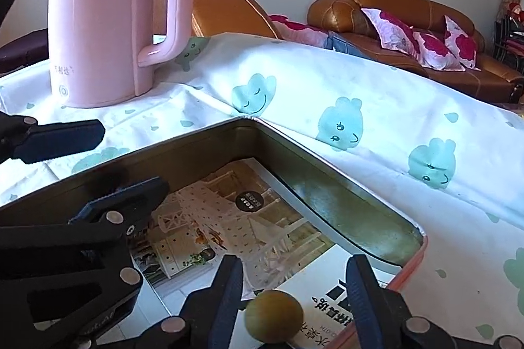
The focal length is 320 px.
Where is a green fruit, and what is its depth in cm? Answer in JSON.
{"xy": [274, 315], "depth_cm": 13.3}
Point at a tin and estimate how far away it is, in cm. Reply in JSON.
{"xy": [330, 197], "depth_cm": 19.5}
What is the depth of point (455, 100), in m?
0.273
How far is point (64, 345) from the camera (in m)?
0.061
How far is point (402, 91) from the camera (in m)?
0.285
